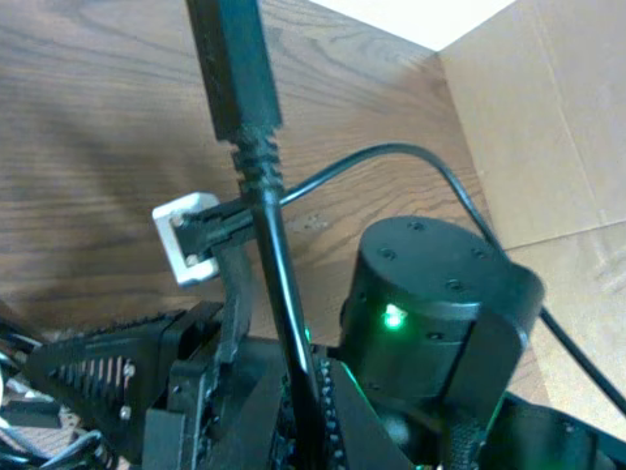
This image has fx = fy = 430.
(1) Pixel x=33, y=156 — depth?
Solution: From where the picture was taken, pixel x=33, y=156 is about 0.284 meters away.
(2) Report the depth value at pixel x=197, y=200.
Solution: The camera sees pixel x=197, y=200 at a depth of 0.192 meters.
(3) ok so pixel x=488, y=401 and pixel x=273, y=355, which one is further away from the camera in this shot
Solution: Of pixel x=488, y=401 and pixel x=273, y=355, the more remote from the camera is pixel x=273, y=355.
